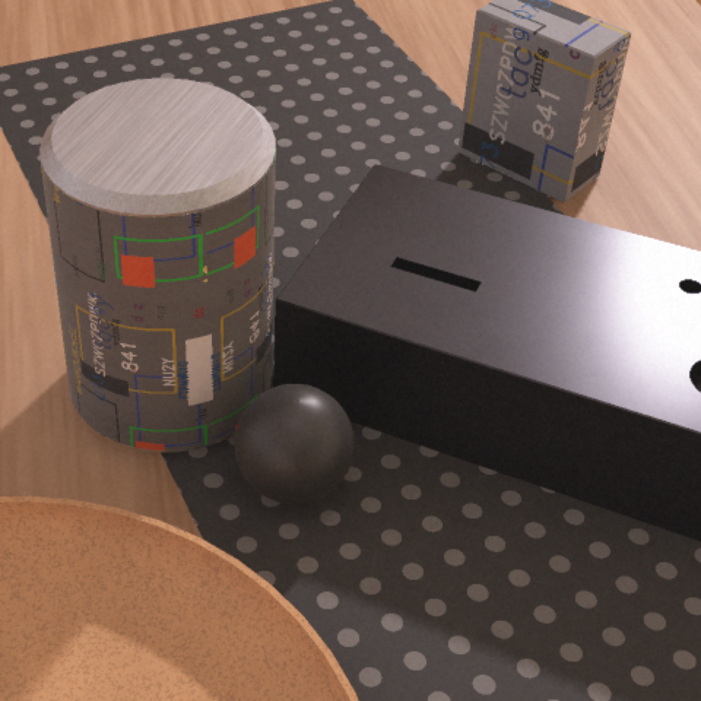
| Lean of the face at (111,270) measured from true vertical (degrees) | 0 |
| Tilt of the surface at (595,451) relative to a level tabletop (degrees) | 90 |
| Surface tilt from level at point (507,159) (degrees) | 90 |
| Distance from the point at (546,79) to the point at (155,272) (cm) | 22.5 |
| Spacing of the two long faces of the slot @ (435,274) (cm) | 0.6 |
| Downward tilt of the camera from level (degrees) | 42 |
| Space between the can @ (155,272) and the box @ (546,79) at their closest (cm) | 15.9 |
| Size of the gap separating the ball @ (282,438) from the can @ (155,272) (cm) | 0.8 |
